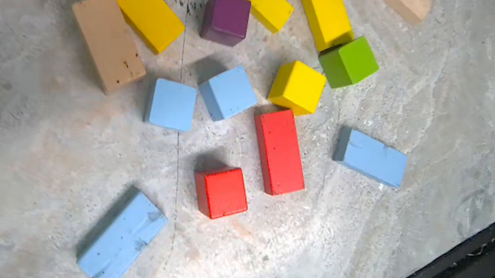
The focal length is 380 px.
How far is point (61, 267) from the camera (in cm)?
26.3
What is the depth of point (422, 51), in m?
0.369
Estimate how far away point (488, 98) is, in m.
0.386
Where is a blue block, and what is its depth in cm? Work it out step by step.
Location: (137, 225)
Opposite edges: (107, 227), (138, 255)
Size in the image = √((138 - 107)² + (255 - 227)²) = 42 px
True size ≈ 2.9 cm
Distance from the camera = focal length × true size / size in the image = 380 × 2.9 / 42 = 26.2 cm
